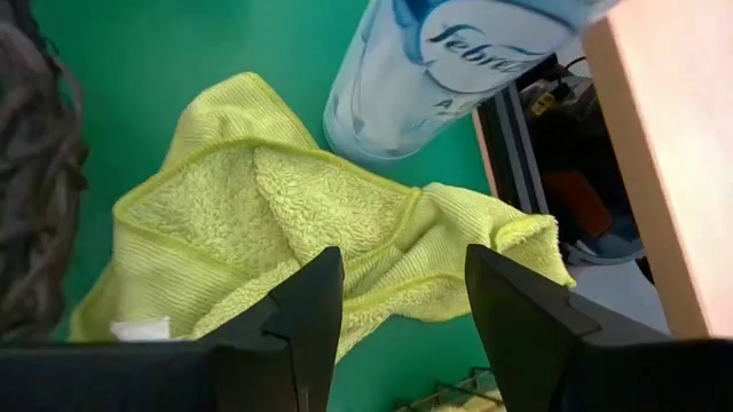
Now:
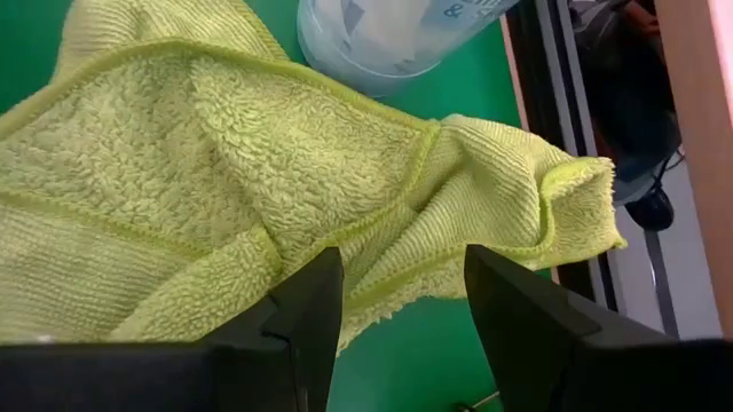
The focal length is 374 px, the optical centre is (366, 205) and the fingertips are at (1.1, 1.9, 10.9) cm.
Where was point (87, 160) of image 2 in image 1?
[186, 211]
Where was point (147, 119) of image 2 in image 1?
[223, 185]
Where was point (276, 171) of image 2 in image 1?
[306, 221]
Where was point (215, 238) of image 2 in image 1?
[261, 267]
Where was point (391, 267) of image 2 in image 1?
[383, 288]
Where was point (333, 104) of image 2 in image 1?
[346, 176]
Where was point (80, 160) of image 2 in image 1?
[182, 211]
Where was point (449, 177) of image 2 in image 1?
[428, 228]
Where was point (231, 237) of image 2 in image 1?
[273, 266]
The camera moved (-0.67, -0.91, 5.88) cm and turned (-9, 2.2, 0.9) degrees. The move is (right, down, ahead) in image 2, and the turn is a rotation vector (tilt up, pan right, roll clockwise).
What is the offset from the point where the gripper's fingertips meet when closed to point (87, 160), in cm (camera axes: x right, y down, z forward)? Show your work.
Same point in image 1: (186, 211)
Lens distortion: small
Corrected for the turn = (186, 211) rotated by (9, -2.2, -0.9) degrees = (166, 154)
Parallax in x = 166 - 87 = 79 px
Pixels from centre = 166 - 366 = -200 px
Depth = (focal length · move right - pixels from centre · move ahead) / parallax = (374 · (-0.67) - (-200) · 5.88) / 79 = (-250.58 - (-1176)) / 79 = 925.42 / 79 = 11.7 cm
Right of the camera = (x - centre x) · depth / focal length = (87 - 366) · 11.7 / 374 = -8.7 cm
Down from the camera = (y - centre y) · depth / focal length = (160 - 205) · 11.7 / 374 = -1.4 cm
From the fingertips = (right, down, depth) - fingertips = (-8.7, -1.4, 11.7) - (1.1, 1.9, 10.9) = (-9.8, -3.3, 0.8) cm
Is that point where the fingertips would close? no
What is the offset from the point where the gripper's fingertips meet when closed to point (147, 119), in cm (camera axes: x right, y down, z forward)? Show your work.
Same point in image 1: (223, 185)
Lens distortion: small
Corrected for the turn = (223, 185) rotated by (9, -2.2, -0.9) degrees = (202, 127)
Parallax in x = 202 - 147 = 55 px
Pixels from centre = 202 - 366 = -164 px
Depth = (focal length · move right - pixels from centre · move ahead) / parallax = (374 · (-0.67) - (-164) · 5.88) / 55 = (-250.58 - (-964.32)) / 55 = 713.74 / 55 = 13.0 cm
Right of the camera = (x - centre x) · depth / focal length = (147 - 366) · 13.0 / 374 = -7.6 cm
Down from the camera = (y - centre y) · depth / focal length = (119 - 205) · 13.0 / 374 = -3.0 cm
From the fingertips = (right, down, depth) - fingertips = (-7.6, -3.0, 13.0) - (1.1, 1.9, 10.9) = (-8.7, -4.9, 2.1) cm
Is that point where the fingertips would close? no
